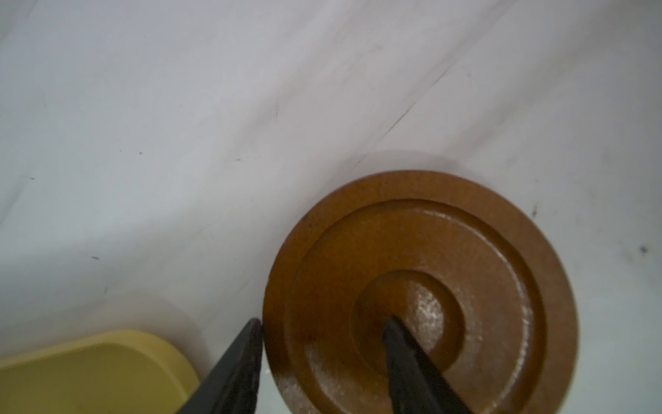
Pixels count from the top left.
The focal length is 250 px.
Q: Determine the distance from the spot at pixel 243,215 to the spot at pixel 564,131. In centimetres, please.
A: That's roughly 12.4 cm.
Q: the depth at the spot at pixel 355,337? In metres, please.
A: Maybe 0.099 m.
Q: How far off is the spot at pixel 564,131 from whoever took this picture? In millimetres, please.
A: The camera is 90 mm from the spot at pixel 564,131.
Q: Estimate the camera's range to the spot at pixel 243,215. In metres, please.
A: Depth: 0.104 m.
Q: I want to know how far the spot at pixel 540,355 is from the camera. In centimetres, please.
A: 9.2 cm from the camera.
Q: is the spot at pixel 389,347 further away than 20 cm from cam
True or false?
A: false
